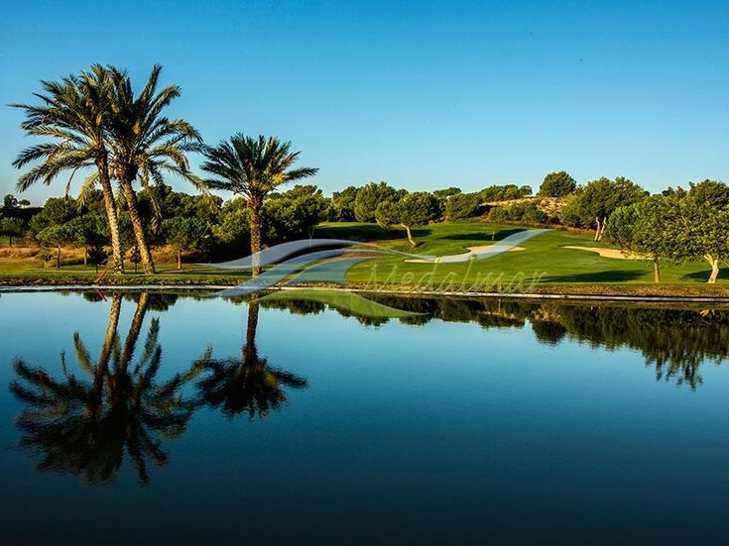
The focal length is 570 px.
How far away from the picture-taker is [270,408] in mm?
11983

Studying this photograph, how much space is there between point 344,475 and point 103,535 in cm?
336

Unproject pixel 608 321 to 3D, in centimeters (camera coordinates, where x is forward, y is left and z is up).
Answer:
(2510, -1076, -214)

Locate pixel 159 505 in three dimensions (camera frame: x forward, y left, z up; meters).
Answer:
(7.65, 2.71, -3.09)

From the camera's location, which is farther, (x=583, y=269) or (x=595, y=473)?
(x=583, y=269)

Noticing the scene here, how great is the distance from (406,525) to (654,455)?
5.12 m

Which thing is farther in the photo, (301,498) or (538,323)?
(538,323)

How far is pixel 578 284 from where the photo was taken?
120ft

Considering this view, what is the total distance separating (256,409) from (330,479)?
3.75m

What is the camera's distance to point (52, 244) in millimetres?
57612

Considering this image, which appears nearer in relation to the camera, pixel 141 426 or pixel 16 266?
pixel 141 426

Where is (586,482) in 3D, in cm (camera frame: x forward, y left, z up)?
(864, -337, -317)

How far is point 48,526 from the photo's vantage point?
7.08 m

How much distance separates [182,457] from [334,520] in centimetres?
322

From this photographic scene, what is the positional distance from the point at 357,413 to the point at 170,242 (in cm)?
4795

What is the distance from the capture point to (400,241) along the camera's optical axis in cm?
7717

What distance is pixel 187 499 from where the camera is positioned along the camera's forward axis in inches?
309

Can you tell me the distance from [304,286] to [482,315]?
14.7m

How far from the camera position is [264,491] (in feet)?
26.8

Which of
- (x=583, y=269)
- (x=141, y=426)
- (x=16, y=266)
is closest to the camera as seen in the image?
(x=141, y=426)

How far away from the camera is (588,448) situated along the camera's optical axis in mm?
10085

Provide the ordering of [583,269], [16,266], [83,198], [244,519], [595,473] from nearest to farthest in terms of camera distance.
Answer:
[244,519] < [595,473] < [83,198] < [583,269] < [16,266]

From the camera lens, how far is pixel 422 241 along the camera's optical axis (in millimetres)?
76871
